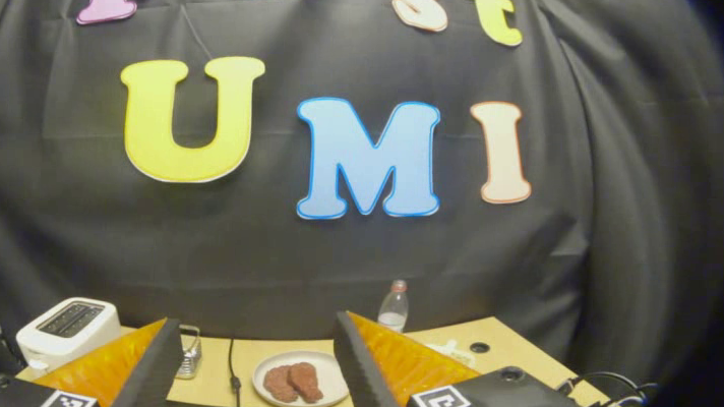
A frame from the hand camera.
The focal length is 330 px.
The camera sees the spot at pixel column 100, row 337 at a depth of 0.41 meters.
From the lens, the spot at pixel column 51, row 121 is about 0.48 meters away.
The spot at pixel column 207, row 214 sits 0.66 meters from the camera.
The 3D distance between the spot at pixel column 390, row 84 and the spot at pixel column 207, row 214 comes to 0.56 meters.
